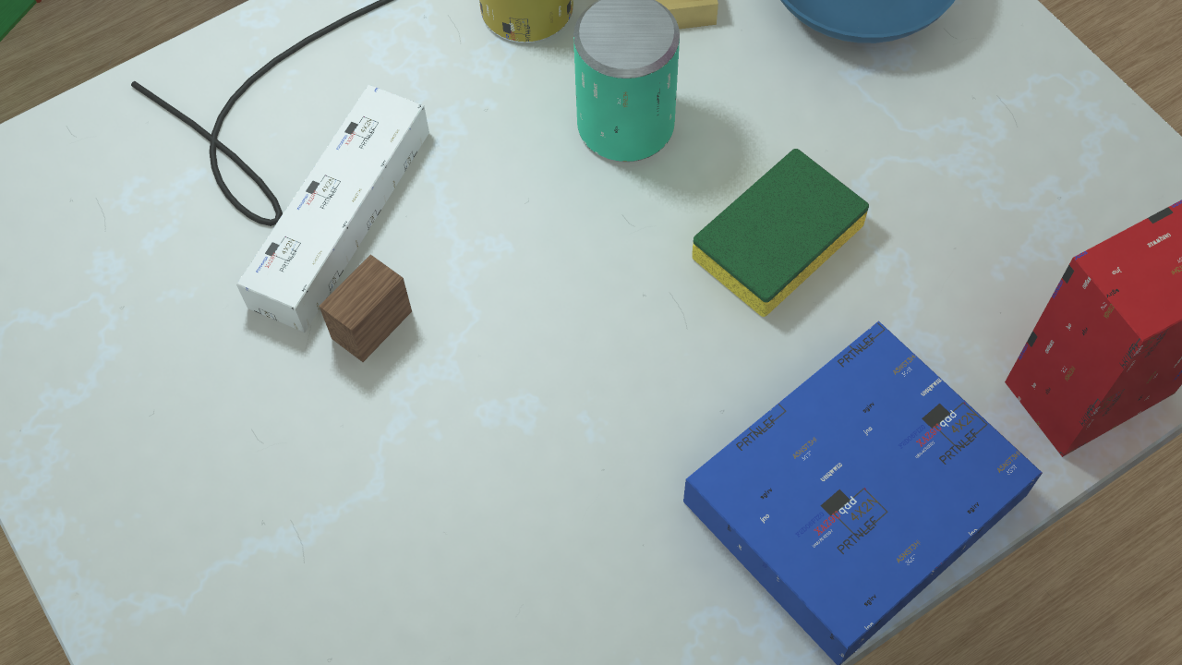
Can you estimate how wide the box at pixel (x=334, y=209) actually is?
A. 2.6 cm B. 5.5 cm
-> B. 5.5 cm
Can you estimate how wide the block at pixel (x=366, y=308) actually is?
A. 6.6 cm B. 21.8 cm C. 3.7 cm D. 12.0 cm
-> A. 6.6 cm
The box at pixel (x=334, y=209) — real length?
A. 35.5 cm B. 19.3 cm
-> B. 19.3 cm
